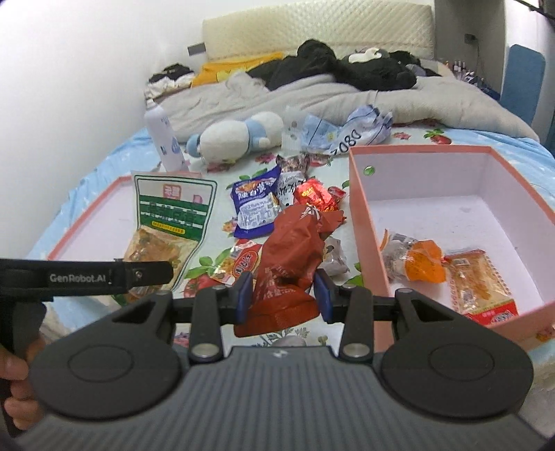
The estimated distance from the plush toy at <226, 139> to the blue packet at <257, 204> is 22 cm.
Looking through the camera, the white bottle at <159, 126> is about 53 cm away.
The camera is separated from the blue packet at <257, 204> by 47 cm.
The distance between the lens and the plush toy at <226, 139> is 59 cm.
